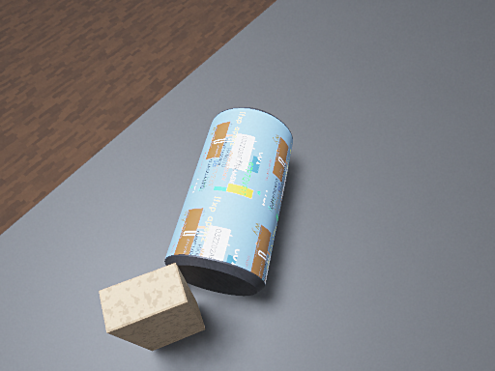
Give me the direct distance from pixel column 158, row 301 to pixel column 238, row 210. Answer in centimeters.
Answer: roughly 7.5 cm
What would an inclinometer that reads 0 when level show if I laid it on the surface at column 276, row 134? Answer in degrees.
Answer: roughly 39 degrees
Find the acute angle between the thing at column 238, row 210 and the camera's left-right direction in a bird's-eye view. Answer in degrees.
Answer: roughly 78 degrees
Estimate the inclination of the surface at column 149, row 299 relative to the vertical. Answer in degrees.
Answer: roughly 90 degrees
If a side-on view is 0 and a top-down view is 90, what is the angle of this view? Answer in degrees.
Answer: roughly 61 degrees
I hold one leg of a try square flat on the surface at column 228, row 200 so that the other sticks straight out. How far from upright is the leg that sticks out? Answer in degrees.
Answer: roughly 2 degrees
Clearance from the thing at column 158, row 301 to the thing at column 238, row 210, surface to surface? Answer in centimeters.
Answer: roughly 0.9 cm
